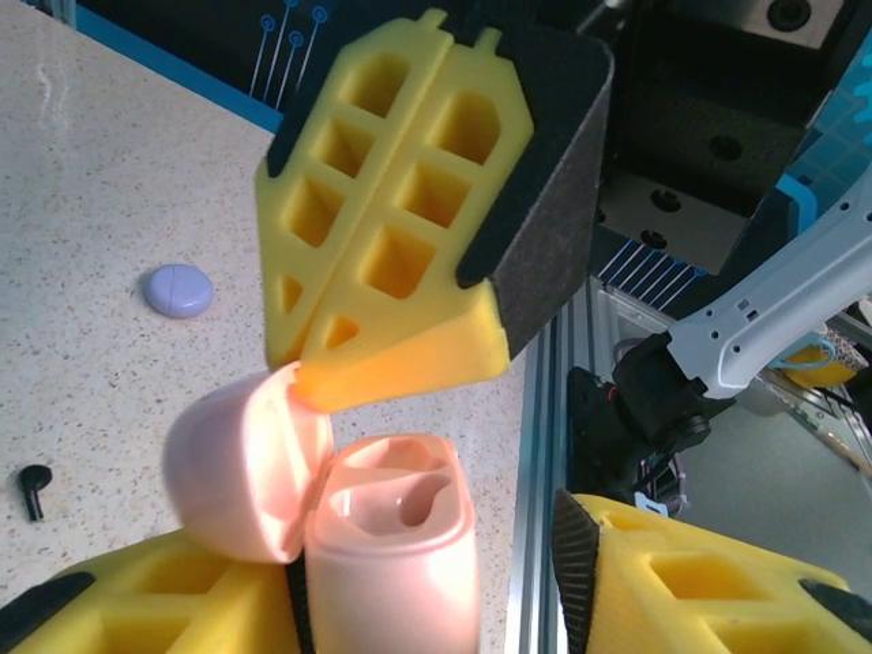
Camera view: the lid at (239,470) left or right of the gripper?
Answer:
Left
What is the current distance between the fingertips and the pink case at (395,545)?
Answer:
Roughly 3.5 centimetres
